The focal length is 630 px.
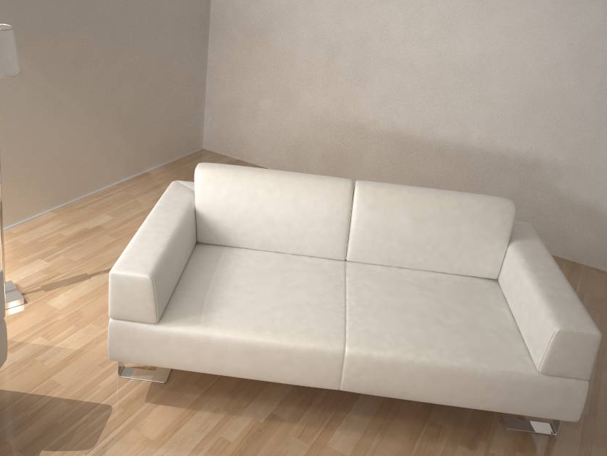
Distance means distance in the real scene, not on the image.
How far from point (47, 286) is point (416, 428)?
1874mm

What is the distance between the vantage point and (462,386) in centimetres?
244

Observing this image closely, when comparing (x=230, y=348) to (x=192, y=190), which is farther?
(x=192, y=190)

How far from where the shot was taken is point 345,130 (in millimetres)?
4475

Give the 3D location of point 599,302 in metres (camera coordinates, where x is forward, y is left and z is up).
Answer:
(3.64, -1.64, -0.40)

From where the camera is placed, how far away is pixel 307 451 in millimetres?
2483

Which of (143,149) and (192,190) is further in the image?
(143,149)

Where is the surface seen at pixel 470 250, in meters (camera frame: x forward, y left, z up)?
(2.88, -0.74, -0.09)

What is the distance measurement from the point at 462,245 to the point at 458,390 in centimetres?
68

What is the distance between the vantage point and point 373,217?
2869 mm

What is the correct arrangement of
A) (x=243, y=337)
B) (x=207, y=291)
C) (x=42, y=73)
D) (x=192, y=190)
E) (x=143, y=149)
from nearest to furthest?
(x=243, y=337) → (x=207, y=291) → (x=192, y=190) → (x=42, y=73) → (x=143, y=149)

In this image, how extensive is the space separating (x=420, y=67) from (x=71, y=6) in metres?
2.21

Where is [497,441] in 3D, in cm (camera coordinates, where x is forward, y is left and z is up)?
(263, -75, -81)

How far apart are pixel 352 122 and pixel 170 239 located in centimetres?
220

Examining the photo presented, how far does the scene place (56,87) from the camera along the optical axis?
11.9 ft

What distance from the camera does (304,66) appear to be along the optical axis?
14.6ft

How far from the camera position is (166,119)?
463cm

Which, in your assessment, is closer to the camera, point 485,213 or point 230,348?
point 230,348

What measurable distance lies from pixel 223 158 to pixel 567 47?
2.66 m

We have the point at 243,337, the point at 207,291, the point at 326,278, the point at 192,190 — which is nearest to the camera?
the point at 243,337

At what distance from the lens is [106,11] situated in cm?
375

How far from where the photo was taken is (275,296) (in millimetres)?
2615

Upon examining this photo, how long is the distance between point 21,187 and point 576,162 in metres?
3.29
